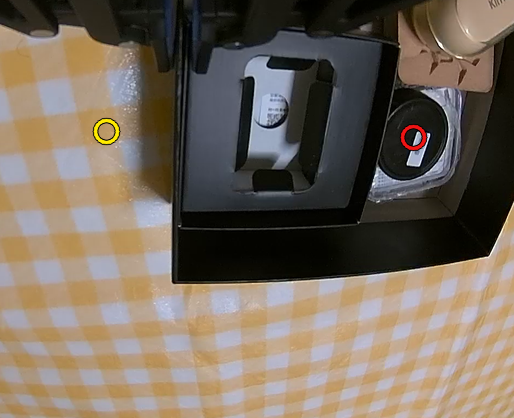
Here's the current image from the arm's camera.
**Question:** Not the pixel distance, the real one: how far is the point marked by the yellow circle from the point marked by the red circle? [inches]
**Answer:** About 6.6 in.

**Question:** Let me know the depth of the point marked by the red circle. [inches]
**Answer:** About 8.1 in.

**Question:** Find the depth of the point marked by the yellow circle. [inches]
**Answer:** About 8.0 in.

